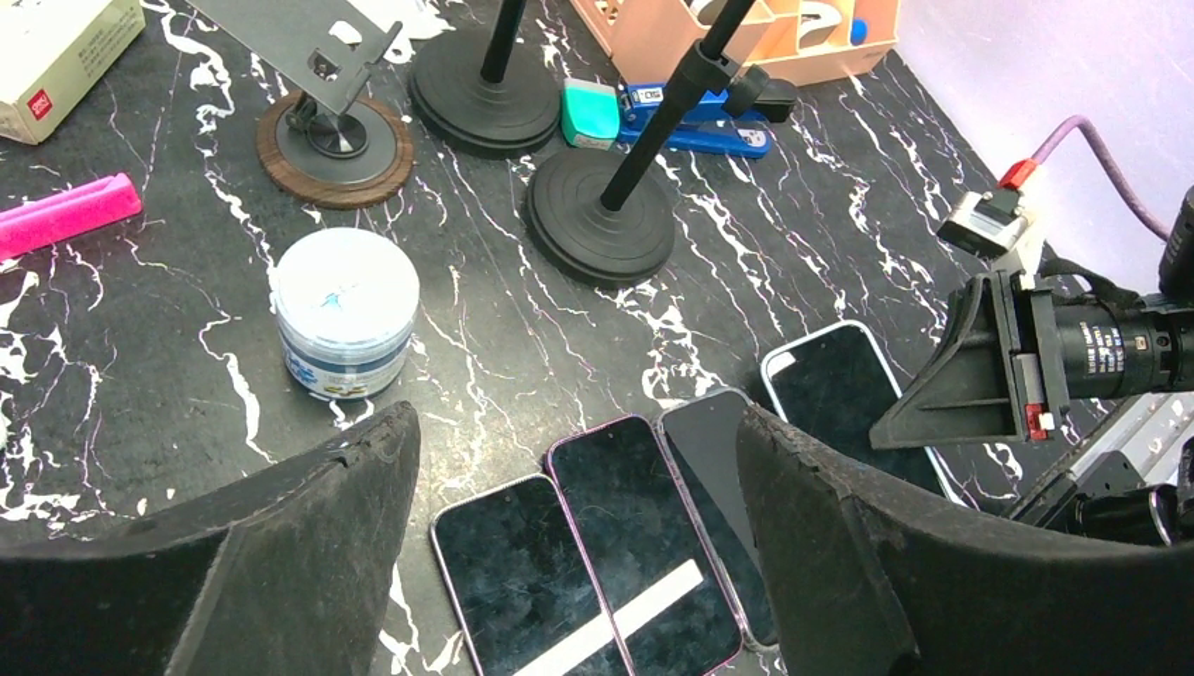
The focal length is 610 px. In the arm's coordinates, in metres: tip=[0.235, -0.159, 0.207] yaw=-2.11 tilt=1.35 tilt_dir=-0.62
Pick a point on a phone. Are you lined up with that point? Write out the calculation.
Phone: pixel (644, 552)
Where the gripper would land, going straight down: (447, 534)
Gap right in the image: about 0.109 m
Gap up in the image: about -0.003 m
Image right, in the arm's axes = (cos(yaw), sin(yaw)) = (cos(-2.11), sin(-2.11)) = (-0.513, -0.858)
Image up, in the arm's axes = (-sin(yaw), cos(yaw)) = (0.858, -0.513)
Move = gap right * image right + gap up * image up = 0.109 * (-0.513, -0.858) + (-0.003) * (0.858, -0.513) = (-0.058, -0.092) m
Goal = tip + move = (0.235, -0.159) + (-0.058, -0.092) = (0.177, -0.251) m
Distance to move = sqrt((-0.058)^2 + (-0.092)^2) = 0.109 m
Lined up (within 0.02 m)? 0.109 >= 0.02, so no
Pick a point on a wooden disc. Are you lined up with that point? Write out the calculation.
Wooden disc: pixel (334, 196)
Where the gripper would land, going straight down: (447, 534)
Gap right in the image: about -0.089 m
Gap up in the image: about 0.193 m
Image right, in the arm's axes = (cos(yaw), sin(yaw)) = (cos(-2.11), sin(-2.11)) = (-0.513, -0.858)
Image up, in the arm's axes = (-sin(yaw), cos(yaw)) = (0.858, -0.513)
Move = gap right * image right + gap up * image up = -0.089 * (-0.513, -0.858) + 0.193 * (0.858, -0.513) = (0.211, -0.023) m
Goal = tip + move = (0.235, -0.159) + (0.211, -0.023) = (0.446, -0.182) m
Distance to move = sqrt(0.211^2 + (-0.023)^2) = 0.212 m
Lined up (within 0.02 m)? 0.212 >= 0.02, so no
